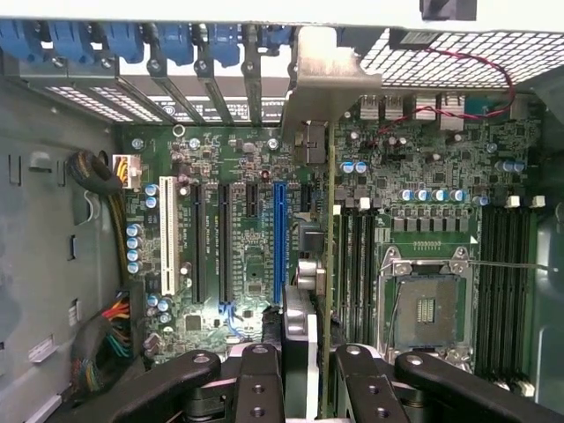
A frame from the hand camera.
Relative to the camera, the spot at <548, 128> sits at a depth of 10.3 inches.
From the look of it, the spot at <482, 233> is 10.7 inches from the camera.
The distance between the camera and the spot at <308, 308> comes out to 5.1 inches.
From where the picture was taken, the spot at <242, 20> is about 4.3 inches away.
